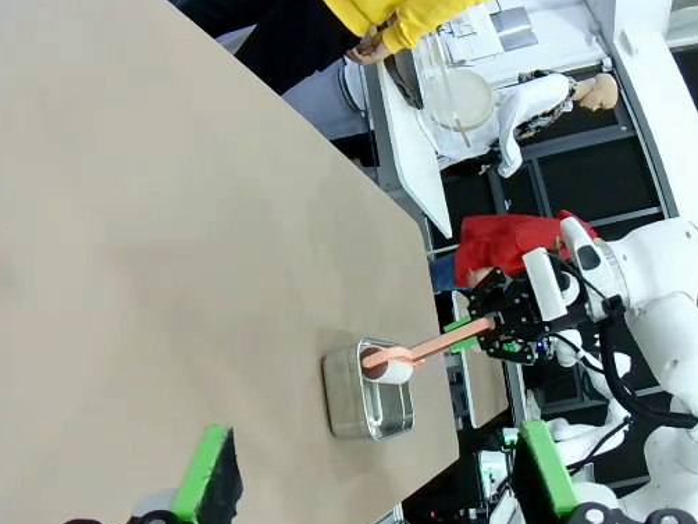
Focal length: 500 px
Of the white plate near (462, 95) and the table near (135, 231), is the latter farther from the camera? no
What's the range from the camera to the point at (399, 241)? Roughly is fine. about 106 centimeters
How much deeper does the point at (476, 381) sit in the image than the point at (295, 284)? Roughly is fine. about 157 centimeters
